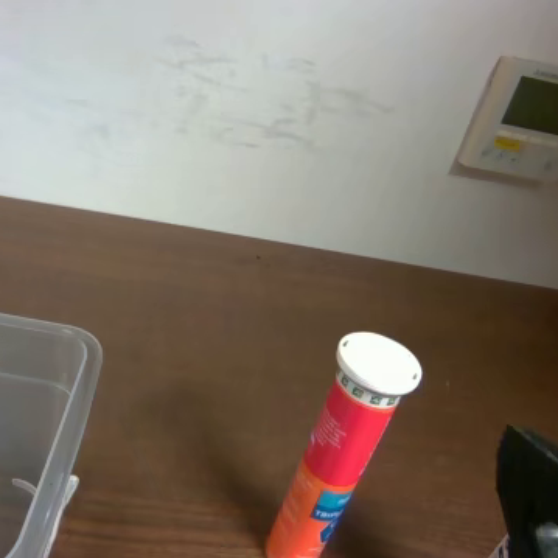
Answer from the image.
Find the true width of the white cap at 378,362.
=> 1.3in.
If I'm looking through this camera, how far away is the wall thermostat?
=> 23.0in.
